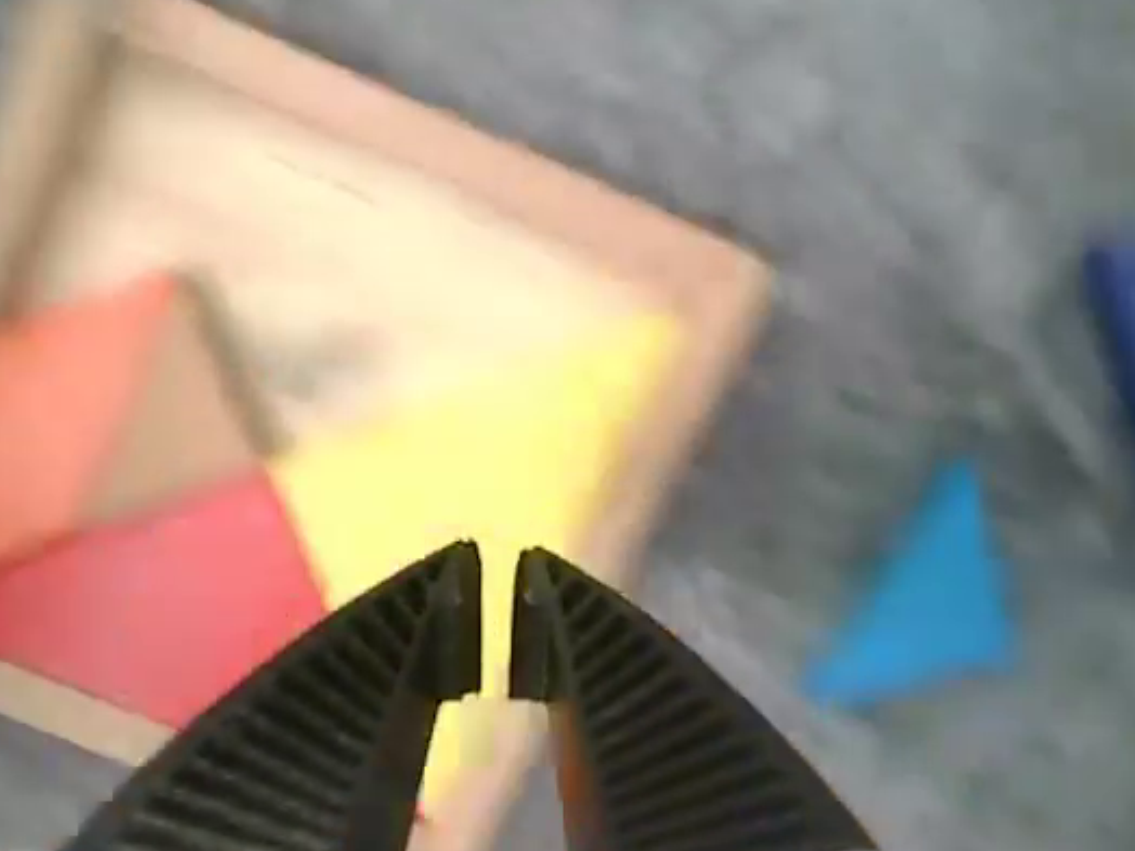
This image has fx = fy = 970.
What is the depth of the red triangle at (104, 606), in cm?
16.5
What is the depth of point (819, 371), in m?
0.17
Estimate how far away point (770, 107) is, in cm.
15.8
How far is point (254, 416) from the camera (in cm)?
16.4
